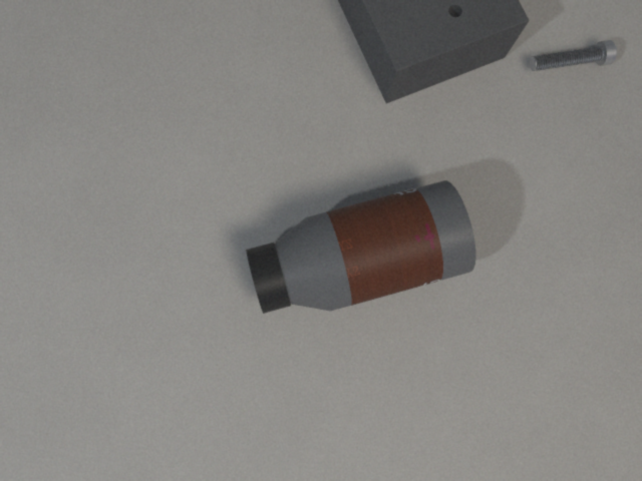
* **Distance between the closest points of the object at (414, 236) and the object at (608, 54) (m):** 0.09
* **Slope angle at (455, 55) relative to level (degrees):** 90
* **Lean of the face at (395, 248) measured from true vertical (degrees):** 76
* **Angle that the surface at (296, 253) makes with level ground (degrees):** 29
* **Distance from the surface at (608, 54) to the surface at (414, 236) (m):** 0.15
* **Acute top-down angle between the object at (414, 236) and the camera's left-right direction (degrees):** 16
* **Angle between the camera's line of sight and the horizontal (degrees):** 79
